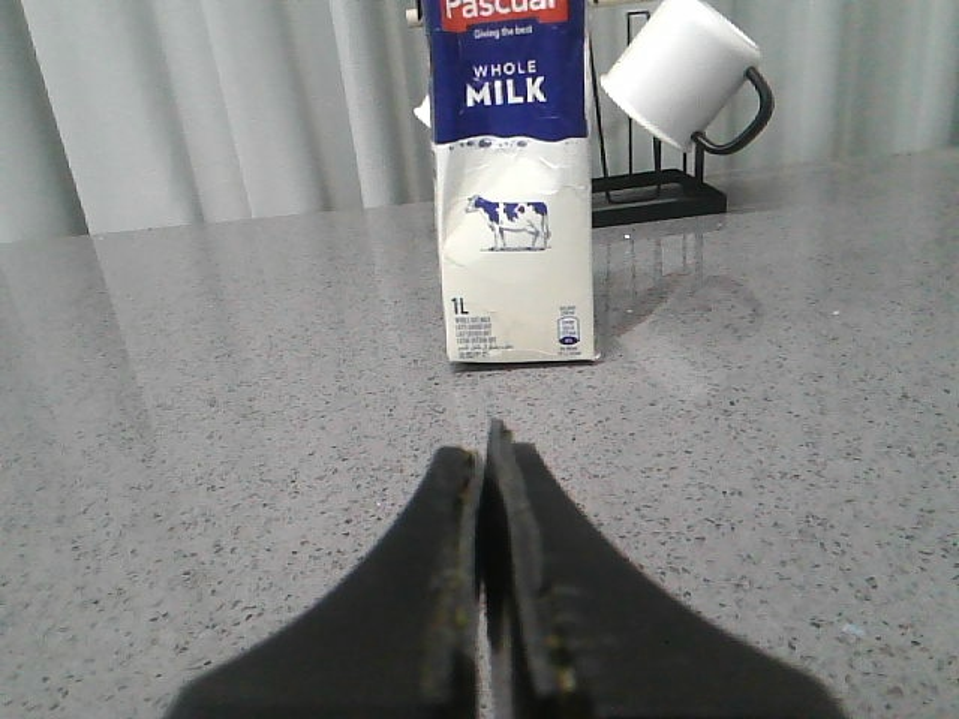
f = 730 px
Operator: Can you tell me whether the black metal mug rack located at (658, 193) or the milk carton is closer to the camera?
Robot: milk carton
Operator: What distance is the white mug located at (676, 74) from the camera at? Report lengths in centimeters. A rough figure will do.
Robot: 53
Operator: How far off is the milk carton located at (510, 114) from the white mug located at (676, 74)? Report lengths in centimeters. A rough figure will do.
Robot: 26
